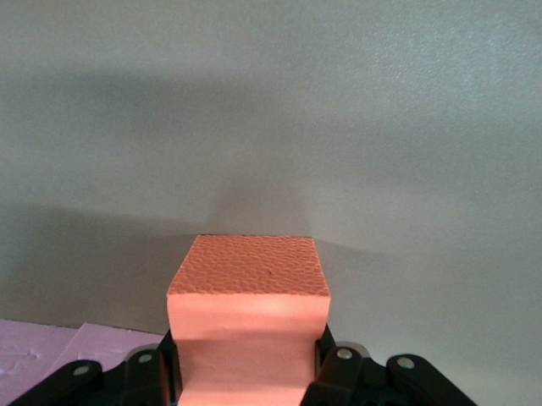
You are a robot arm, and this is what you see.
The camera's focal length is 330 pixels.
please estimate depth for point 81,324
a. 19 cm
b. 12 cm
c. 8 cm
a

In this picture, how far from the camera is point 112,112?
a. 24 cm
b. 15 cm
b

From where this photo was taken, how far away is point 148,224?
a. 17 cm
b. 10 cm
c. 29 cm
a

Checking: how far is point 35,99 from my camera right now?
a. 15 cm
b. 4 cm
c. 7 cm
a

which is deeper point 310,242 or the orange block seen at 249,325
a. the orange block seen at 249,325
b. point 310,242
b

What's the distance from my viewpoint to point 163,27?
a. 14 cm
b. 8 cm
a

